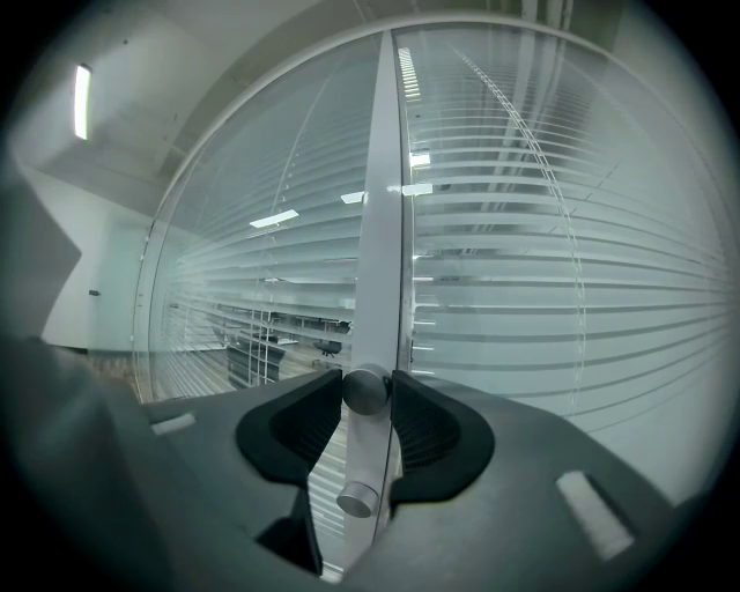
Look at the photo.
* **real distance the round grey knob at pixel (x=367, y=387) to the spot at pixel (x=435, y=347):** 6.5 centimetres
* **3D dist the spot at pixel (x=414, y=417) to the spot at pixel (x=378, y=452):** 6.5 centimetres
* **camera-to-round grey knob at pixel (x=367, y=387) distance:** 10.6 centimetres
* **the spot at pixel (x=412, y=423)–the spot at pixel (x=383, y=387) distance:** 3.2 centimetres
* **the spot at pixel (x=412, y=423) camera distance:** 7.6 centimetres
